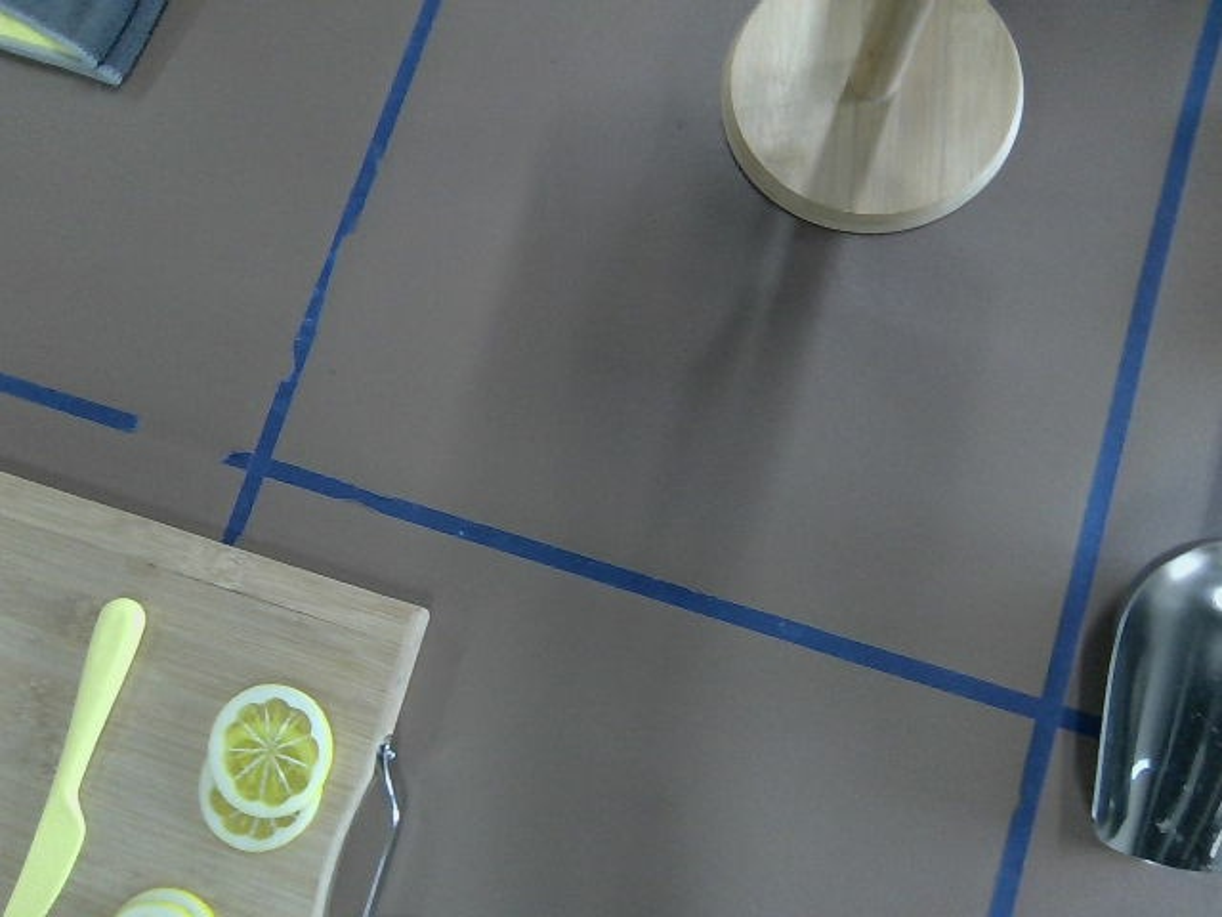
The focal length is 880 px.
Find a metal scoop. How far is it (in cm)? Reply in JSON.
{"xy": [1156, 812], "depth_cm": 37.5}
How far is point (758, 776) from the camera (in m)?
0.408
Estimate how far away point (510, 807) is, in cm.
41.5
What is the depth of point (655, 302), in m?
0.451
